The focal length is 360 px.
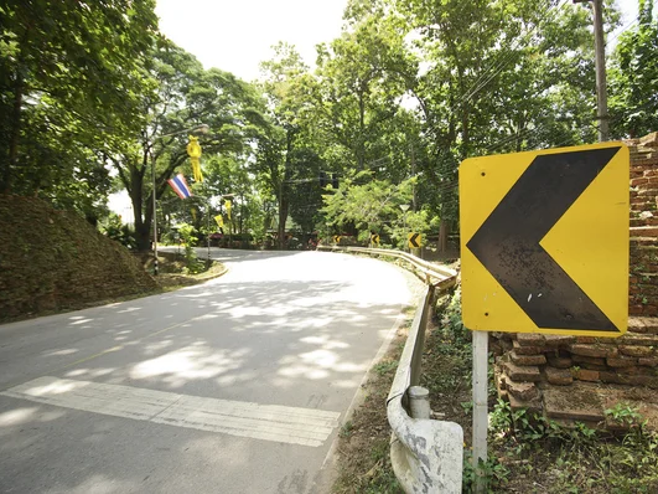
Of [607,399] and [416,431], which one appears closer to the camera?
[416,431]

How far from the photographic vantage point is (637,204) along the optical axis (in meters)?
3.94

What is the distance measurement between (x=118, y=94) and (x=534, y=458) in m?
7.80

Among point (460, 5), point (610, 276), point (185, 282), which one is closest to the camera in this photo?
point (610, 276)

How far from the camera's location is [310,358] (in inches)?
187

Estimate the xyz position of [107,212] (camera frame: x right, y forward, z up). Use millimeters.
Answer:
(-9688, 16178, 1488)

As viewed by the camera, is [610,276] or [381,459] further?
[381,459]

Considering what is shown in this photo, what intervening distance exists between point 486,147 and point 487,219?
22791 millimetres

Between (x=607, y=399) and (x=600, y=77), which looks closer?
(x=607, y=399)

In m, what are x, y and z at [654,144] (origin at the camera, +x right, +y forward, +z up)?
(3.82, 4.19, 1.20)

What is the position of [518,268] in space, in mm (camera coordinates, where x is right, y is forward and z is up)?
(882, 1676, -101)

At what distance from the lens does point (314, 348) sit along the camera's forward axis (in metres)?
5.14

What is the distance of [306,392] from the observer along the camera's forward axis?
3742 millimetres

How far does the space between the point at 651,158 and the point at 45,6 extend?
7.86 m

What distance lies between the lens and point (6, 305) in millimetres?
7891

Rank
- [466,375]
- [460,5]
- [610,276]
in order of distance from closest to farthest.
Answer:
[610,276] < [466,375] < [460,5]

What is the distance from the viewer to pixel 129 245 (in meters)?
24.2

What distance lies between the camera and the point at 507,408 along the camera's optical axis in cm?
267

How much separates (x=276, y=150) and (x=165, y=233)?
14.9 meters

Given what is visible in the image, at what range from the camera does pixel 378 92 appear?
2828cm

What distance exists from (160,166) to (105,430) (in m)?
25.5

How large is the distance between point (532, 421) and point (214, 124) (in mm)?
23209

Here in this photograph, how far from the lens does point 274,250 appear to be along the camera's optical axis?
40.9 metres
